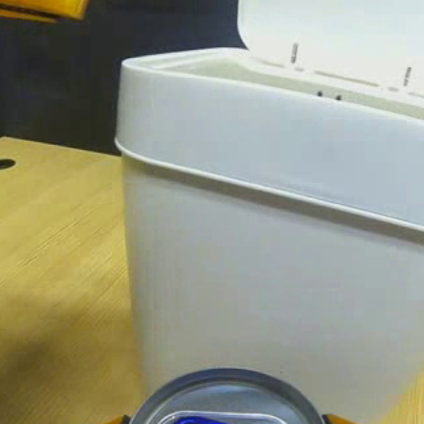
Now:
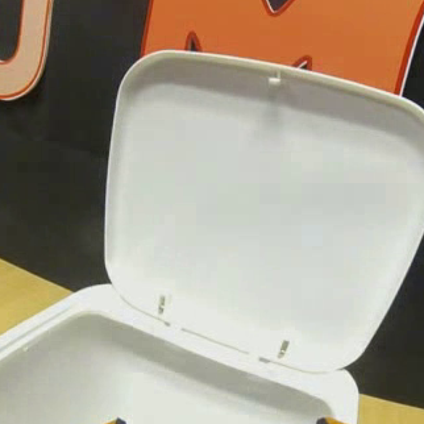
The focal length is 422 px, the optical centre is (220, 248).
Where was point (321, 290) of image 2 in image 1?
out of view
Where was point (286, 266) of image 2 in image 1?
[400, 14]
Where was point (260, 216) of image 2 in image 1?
out of view
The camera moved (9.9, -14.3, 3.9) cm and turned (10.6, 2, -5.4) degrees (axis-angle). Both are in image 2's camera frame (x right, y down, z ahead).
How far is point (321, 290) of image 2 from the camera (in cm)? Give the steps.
Match in image 1: out of view, so can't triangulate
Depth by eye ≈ 23.0 cm
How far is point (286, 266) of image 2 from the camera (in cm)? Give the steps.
Match in image 1: (400, 14)
Lens distortion: too large to triangulate
Depth by eye ≈ 23.4 cm
